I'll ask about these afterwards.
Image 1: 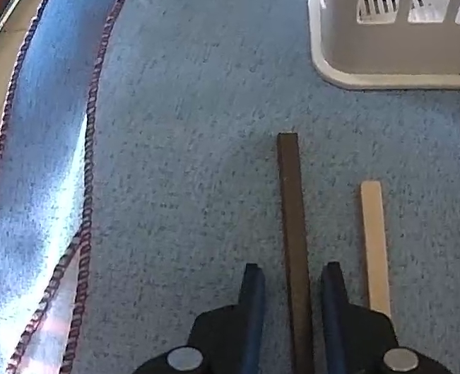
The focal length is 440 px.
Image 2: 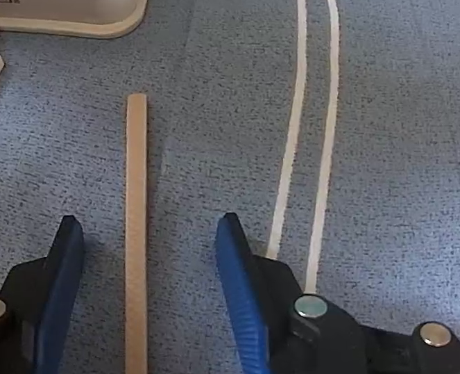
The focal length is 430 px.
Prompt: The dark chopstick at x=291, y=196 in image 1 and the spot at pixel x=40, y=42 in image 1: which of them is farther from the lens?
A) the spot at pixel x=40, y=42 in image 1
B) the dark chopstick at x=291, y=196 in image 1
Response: A) the spot at pixel x=40, y=42 in image 1

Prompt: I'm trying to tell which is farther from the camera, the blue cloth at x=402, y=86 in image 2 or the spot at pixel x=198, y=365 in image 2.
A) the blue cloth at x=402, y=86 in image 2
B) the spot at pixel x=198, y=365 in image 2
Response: A) the blue cloth at x=402, y=86 in image 2

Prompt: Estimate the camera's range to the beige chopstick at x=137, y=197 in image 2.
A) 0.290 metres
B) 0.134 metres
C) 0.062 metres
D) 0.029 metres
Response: B) 0.134 metres

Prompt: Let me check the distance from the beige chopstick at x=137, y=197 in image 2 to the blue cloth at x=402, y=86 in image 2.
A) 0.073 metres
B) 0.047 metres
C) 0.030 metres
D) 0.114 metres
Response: D) 0.114 metres

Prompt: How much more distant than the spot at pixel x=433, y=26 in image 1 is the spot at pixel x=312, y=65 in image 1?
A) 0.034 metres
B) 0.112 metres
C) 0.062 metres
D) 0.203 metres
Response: A) 0.034 metres

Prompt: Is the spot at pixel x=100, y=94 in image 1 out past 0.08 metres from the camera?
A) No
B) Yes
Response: B) Yes

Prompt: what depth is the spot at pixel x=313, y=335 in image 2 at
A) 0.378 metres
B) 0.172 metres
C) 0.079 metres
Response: C) 0.079 metres

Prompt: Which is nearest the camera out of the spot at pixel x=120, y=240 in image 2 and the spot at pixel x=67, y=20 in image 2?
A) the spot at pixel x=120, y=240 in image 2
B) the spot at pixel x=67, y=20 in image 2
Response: A) the spot at pixel x=120, y=240 in image 2

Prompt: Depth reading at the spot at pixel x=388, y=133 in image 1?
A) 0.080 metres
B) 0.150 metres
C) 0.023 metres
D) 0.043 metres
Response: B) 0.150 metres

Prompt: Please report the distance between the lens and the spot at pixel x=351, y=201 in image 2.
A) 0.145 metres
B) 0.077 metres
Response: A) 0.145 metres

